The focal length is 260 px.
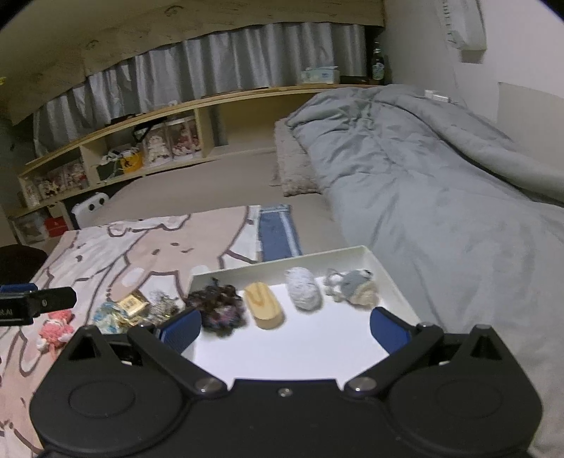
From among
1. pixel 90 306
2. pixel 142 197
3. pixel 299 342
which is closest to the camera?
pixel 299 342

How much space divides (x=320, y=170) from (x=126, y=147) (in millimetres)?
1204

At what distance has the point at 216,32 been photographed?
1029 millimetres

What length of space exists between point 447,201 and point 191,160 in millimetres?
1118

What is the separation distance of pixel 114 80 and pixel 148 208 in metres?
1.084

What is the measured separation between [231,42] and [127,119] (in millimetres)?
682

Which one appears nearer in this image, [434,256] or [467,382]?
[467,382]

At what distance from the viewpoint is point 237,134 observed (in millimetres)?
1337

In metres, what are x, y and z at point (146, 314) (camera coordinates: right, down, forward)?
(-0.261, 0.128, 0.423)

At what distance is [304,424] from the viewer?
0.145 feet

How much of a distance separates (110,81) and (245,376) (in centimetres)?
175.5

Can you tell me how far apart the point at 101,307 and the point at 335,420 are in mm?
487

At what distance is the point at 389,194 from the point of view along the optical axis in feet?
1.647

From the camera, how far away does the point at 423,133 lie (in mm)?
617

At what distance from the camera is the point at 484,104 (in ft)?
1.995

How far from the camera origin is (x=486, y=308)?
221 mm

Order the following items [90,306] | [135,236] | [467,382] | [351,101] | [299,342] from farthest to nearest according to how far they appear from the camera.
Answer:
[351,101]
[135,236]
[90,306]
[299,342]
[467,382]

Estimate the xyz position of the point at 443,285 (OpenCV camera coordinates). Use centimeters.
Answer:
(20.0, 5.2, 29.3)

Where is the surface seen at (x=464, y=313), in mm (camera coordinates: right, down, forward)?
(202, 78, 245)

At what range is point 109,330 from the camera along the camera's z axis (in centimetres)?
35.1

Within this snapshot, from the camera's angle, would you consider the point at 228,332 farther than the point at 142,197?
No

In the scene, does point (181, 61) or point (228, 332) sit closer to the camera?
point (228, 332)

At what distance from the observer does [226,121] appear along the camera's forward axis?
1.298 meters
